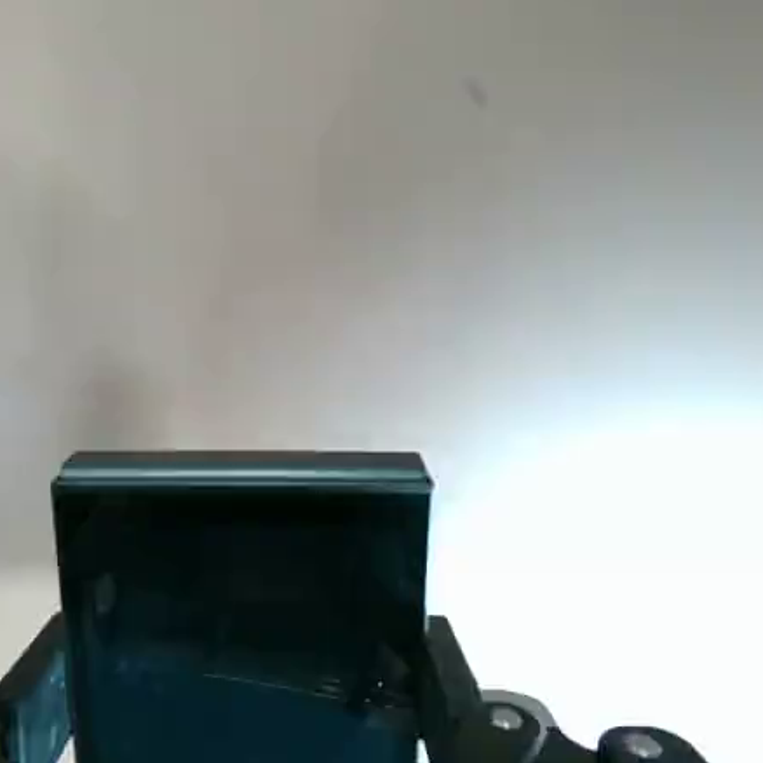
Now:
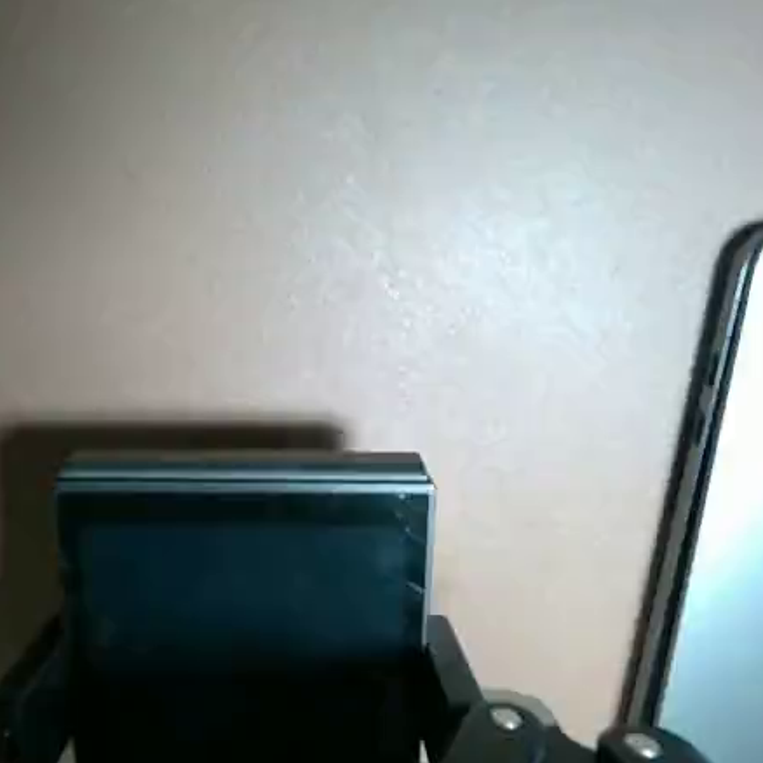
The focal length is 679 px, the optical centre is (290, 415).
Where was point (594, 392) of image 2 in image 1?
out of view
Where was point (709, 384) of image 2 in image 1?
out of view
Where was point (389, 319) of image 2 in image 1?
[747, 757]
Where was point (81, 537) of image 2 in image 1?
moved
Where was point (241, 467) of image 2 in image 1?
moved
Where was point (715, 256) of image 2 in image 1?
out of view
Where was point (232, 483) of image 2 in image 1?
moved
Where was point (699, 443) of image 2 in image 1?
out of view
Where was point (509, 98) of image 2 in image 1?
out of view
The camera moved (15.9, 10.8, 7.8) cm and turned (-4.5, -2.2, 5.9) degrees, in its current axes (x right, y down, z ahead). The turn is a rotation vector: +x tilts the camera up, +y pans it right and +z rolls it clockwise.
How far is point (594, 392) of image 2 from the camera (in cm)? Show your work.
In image 1: out of view, so can't triangulate
Estimated depth ~ 16.7 cm
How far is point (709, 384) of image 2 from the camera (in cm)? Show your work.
In image 1: out of view, so can't triangulate
Estimated depth ~ 16.5 cm
